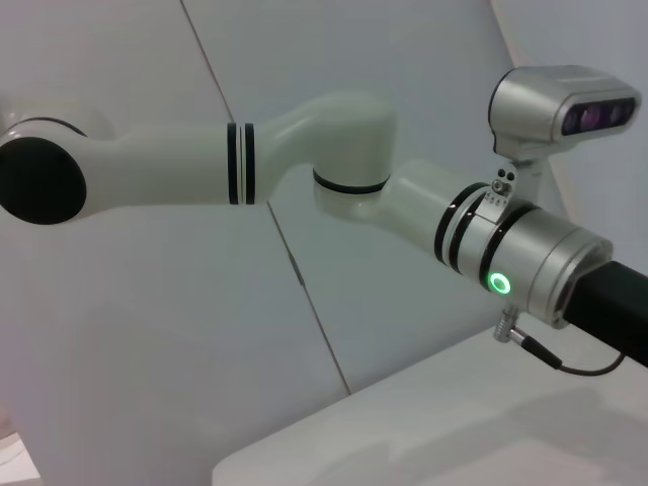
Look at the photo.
1. Give me the range from the camera to the spot at pixel (482, 126).
about 82.2 centimeters
2. Compute the depth of the spot at pixel (238, 427) in camera coordinates.
about 79.3 centimeters
3. How far is the spot at pixel (380, 23) from where the picture was taken?
about 77.4 centimeters
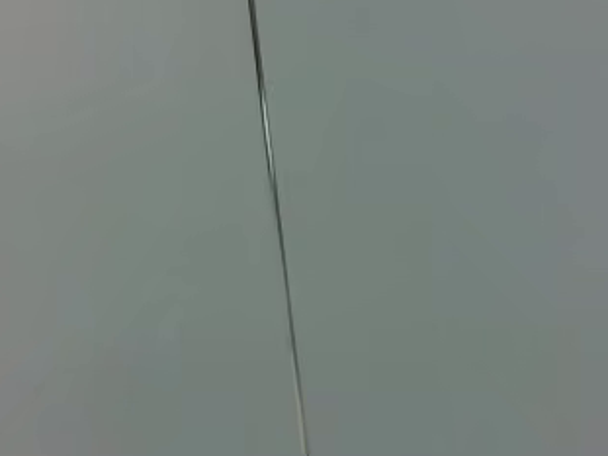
4. Give me the range from the camera to the spot at pixel (79, 351).
about 67.7 centimeters
5. Compute the depth of the spot at pixel (45, 413) in camera coordinates.
about 67.1 centimeters
6. How far is the spot at pixel (43, 145) from where the picture was taken?
about 70.0 centimeters
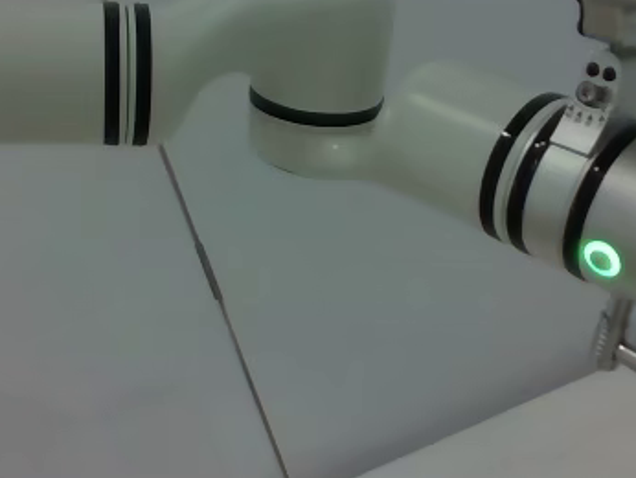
7. Give me the range from the camera to the spot at pixel (521, 267).
about 85.7 centimeters
8. Compute the depth of the spot at pixel (497, 2) in camera coordinates.
about 81.9 centimeters
9. How far is the spot at pixel (416, 401) from where the picture was taken?
about 84.8 centimeters
